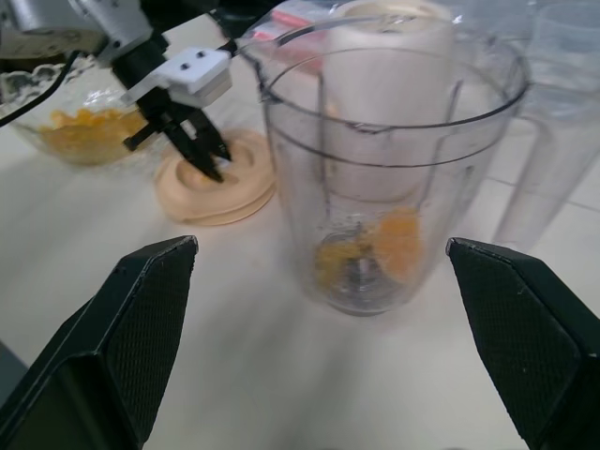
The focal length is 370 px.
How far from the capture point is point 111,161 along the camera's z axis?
0.43 metres

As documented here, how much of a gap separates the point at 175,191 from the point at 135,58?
0.13 metres

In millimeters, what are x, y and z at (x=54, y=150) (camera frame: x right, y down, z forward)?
(-281, -86, 426)

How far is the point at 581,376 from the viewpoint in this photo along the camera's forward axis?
57mm

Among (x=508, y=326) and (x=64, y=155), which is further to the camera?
(x=64, y=155)

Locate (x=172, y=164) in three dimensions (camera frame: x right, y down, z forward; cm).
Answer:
(-13.4, -6.5, 39.9)

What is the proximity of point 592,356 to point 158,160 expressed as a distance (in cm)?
44.2

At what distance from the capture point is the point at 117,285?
0.222ft

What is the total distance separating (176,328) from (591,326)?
0.262 feet

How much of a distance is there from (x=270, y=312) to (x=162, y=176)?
0.661 ft

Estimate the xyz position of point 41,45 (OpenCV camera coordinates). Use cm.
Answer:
(-17.2, -12.1, 24.6)

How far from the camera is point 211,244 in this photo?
35.0cm

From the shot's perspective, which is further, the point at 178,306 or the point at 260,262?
the point at 260,262

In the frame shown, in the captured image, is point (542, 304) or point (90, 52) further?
point (90, 52)

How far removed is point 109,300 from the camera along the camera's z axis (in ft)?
0.21

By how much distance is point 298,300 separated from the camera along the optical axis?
0.30 m

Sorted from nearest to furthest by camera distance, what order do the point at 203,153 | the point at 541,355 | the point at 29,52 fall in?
1. the point at 541,355
2. the point at 29,52
3. the point at 203,153

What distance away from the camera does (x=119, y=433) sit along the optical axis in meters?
0.06

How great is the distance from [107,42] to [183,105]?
7.0cm

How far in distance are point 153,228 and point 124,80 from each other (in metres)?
0.14

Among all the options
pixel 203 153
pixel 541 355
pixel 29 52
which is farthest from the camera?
pixel 203 153

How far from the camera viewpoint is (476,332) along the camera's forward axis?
87 millimetres

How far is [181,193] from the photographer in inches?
14.89
